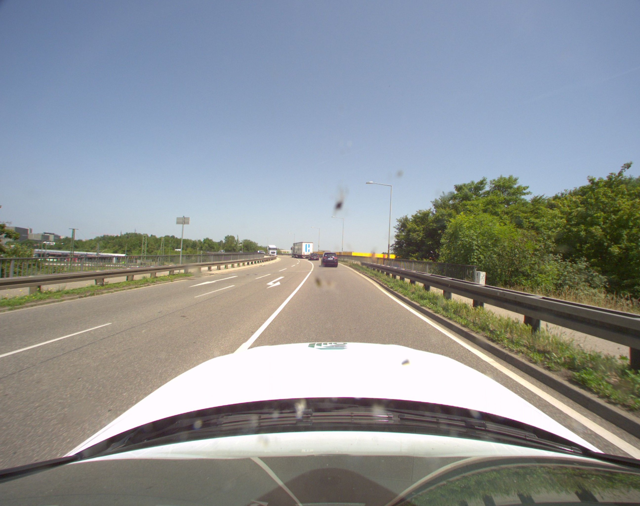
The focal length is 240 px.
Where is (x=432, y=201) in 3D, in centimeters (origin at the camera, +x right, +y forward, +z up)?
(999, 2203, 449)

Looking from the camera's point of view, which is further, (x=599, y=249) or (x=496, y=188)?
(x=496, y=188)

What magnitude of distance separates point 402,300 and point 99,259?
1460 cm

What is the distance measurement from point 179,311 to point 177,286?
5.28 metres

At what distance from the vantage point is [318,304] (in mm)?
7195

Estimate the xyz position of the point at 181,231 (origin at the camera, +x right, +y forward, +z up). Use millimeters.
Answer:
(-8383, 14042, 1177)

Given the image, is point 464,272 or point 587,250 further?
point 587,250

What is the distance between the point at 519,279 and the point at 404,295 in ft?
14.5

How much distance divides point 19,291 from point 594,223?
21344 millimetres

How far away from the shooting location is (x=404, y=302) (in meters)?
7.34

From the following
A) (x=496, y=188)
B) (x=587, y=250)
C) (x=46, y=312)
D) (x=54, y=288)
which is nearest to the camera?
(x=46, y=312)

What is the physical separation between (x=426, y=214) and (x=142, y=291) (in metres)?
20.7

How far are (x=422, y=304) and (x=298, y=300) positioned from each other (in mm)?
3733

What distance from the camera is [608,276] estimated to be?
28.9ft

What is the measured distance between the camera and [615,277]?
8.74 m

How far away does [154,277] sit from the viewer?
39.9ft

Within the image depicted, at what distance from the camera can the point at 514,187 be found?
70.3ft

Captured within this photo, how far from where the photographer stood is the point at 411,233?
21.2m

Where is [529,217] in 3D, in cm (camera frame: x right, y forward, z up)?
(1388, 1620, 231)

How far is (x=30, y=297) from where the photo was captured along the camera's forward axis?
23.0 ft

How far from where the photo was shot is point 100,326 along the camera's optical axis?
16.5ft

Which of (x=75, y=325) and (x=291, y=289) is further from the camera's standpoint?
(x=291, y=289)

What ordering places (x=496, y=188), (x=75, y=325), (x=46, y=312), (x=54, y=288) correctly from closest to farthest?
(x=75, y=325)
(x=46, y=312)
(x=54, y=288)
(x=496, y=188)
